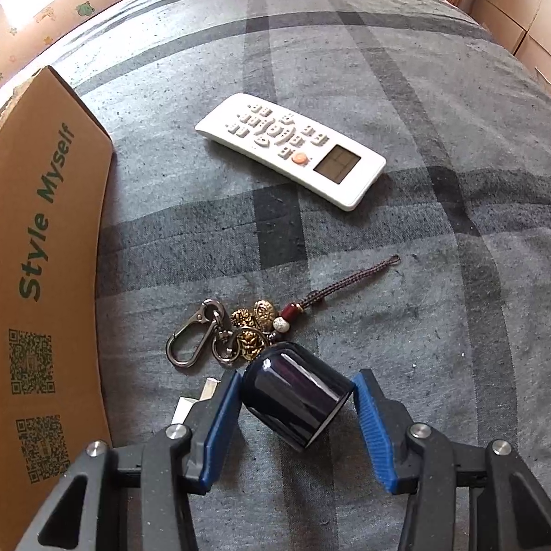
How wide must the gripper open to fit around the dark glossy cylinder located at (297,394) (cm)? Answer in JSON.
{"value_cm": 4.1}
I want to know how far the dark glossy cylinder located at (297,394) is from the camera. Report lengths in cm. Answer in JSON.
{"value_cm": 10.7}
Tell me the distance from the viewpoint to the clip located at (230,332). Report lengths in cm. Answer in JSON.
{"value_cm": 15.3}
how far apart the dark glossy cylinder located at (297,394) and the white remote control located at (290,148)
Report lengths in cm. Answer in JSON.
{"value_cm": 14.1}
